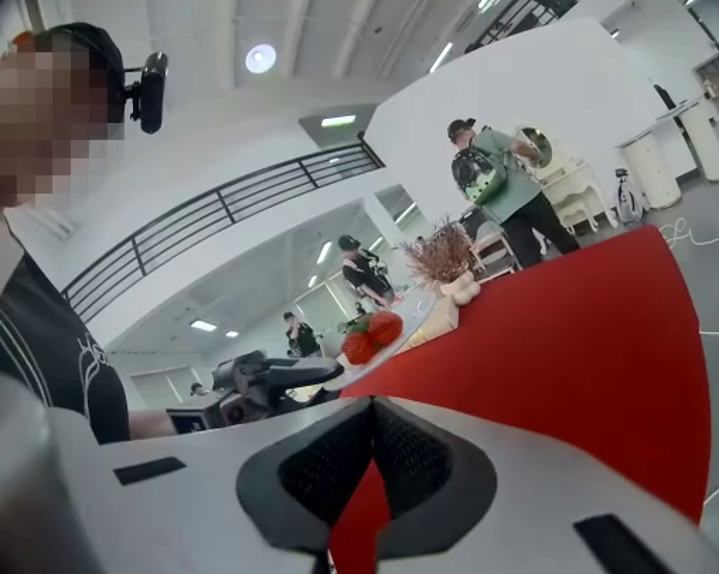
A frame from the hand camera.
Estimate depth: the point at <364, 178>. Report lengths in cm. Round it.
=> Estimated at 369 cm.
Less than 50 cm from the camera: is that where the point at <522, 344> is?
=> Yes
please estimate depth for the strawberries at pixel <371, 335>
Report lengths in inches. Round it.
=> The strawberries at pixel <371, 335> sits about 8 in away.
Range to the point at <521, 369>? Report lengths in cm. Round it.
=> I'd say 22 cm.
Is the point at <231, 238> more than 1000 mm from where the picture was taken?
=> Yes
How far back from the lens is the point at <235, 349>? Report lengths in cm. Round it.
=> The depth is 507 cm.
